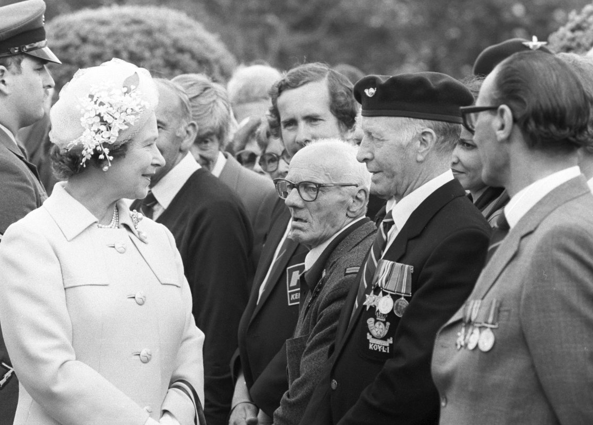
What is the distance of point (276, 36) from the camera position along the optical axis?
2310 cm

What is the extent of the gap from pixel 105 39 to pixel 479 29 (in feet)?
55.6

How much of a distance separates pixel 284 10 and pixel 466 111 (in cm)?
2165

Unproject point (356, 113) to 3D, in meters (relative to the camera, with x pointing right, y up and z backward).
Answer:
(0.36, 0.60, -5.37)

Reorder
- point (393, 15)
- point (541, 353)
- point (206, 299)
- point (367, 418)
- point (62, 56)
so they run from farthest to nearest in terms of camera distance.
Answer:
point (393, 15), point (62, 56), point (206, 299), point (367, 418), point (541, 353)

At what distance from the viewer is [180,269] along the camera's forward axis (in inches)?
155

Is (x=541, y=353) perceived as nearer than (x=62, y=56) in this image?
Yes

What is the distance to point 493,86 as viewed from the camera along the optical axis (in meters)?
2.90

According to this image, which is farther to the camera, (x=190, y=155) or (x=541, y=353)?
(x=190, y=155)

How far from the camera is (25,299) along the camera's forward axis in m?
3.34

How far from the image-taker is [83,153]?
3536 mm

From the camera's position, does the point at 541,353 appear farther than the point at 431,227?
No

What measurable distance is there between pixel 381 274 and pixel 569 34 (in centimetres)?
428

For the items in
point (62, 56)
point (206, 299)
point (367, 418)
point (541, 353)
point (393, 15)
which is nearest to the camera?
point (541, 353)

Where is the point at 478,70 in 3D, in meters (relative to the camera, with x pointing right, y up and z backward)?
(0.95, 0.74, -4.59)

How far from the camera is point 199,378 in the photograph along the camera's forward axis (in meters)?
3.89

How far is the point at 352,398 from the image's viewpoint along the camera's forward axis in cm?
357

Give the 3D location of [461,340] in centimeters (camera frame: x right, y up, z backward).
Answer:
(53, -42, -286)

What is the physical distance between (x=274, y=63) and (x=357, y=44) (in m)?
2.79

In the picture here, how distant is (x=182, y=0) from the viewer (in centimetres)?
2290

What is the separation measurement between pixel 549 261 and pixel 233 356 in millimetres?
2658

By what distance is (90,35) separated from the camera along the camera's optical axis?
907 centimetres

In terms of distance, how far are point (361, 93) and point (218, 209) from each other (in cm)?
153
